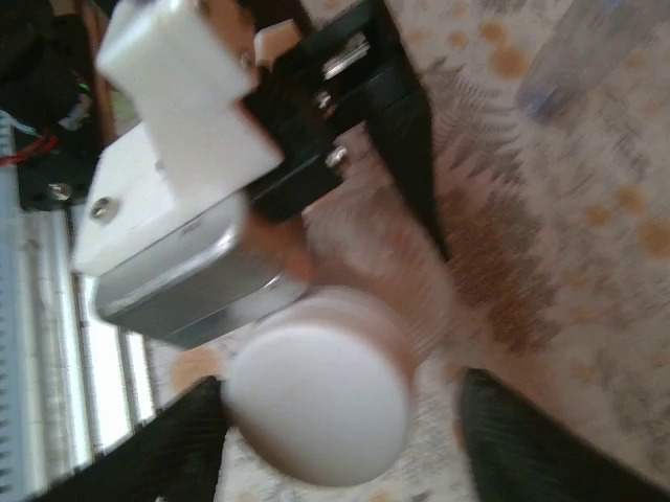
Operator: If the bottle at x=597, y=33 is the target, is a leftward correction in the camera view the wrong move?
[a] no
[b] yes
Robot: b
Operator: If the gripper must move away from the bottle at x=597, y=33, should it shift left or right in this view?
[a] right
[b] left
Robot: b
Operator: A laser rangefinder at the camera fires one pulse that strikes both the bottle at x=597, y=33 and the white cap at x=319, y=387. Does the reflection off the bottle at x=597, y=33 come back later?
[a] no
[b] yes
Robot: b
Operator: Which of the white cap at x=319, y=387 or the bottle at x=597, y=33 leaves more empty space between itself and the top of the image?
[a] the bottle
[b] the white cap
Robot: b
